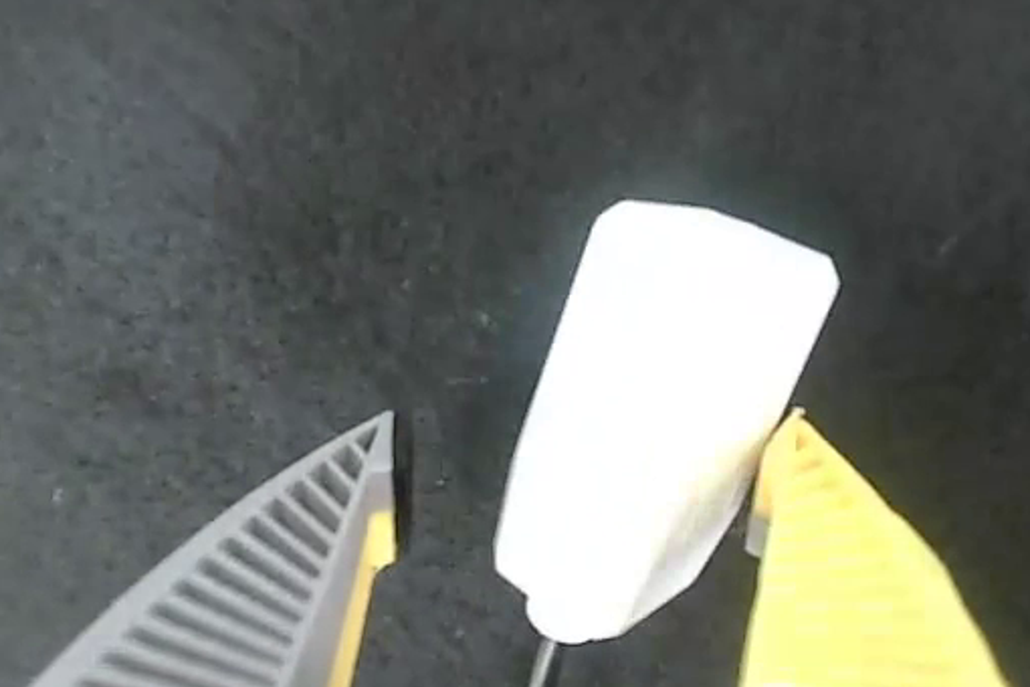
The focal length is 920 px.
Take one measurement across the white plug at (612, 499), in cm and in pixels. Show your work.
Physical size ≈ 3.0 cm
Opposite edges: (514, 457), (718, 545)
Size in the image = √((718 − 514)² + (545 − 457)²) = 222 px
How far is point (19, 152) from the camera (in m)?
0.12
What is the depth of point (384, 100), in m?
0.12
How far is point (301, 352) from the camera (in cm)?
12.8
